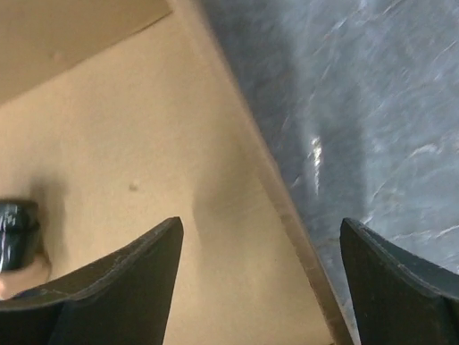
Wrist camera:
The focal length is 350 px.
How far are the tips of the gripper jaws from the box near 117,122? Tell me briefly. Answer: 0.082m in a straight line.
